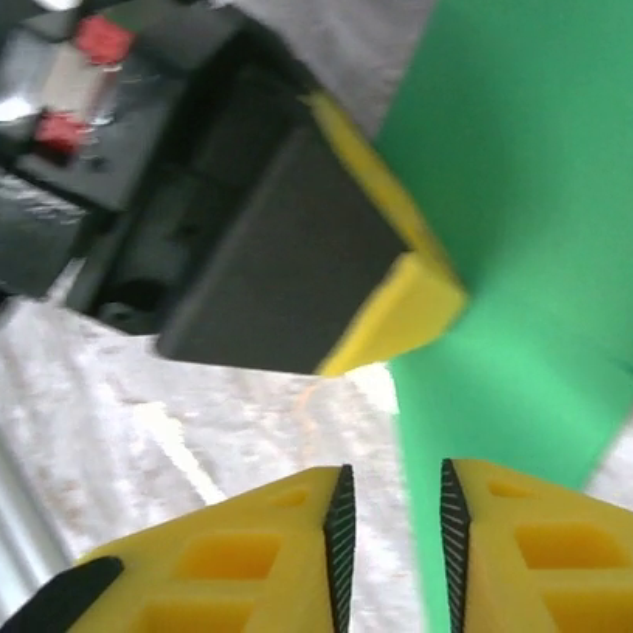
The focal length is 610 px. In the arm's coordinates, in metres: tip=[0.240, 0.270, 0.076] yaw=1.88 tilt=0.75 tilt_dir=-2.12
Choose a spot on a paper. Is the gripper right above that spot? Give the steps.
Paper: at (622, 121)
Going straight down, the gripper lands at: (534, 425)
Gap right in the image: about 0.026 m
Gap up in the image: about 0.071 m
Image right, in the arm's axes = (cos(yaw), sin(yaw)) = (cos(1.88), sin(1.88)) = (-0.304, 0.953)
Image up, in the arm's axes = (-sin(yaw), cos(yaw)) = (-0.953, -0.304)
Move = gap right * image right + gap up * image up = 0.026 * (-0.304, 0.953) + 0.071 * (-0.953, -0.304) = (-0.076, 0.003) m
Goal = tip + move = (0.240, 0.270) + (-0.076, 0.003) = (0.164, 0.273) m
Distance to move = sqrt((-0.076)^2 + 0.003^2) = 0.076 m
Lined up (within 0.02 m)? 0.076 >= 0.02, so no
